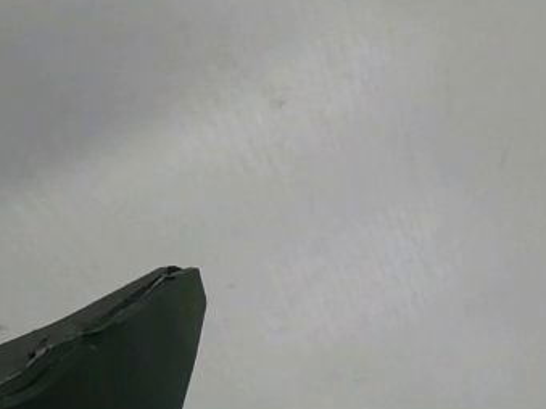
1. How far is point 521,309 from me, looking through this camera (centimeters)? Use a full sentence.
From the lens, point 521,309 is about 38 cm away.
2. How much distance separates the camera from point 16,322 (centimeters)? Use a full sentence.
The camera sees point 16,322 at a depth of 28 cm.
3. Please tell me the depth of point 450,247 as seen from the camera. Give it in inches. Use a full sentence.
From where the picture was taken, point 450,247 is about 13 in away.
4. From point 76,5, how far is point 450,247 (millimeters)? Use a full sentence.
Measured in 3D, the distance from point 76,5 to point 450,247 is 199 mm.
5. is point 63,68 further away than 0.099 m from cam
yep
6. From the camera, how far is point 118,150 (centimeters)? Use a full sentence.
Measured from the camera, point 118,150 is 26 cm away.
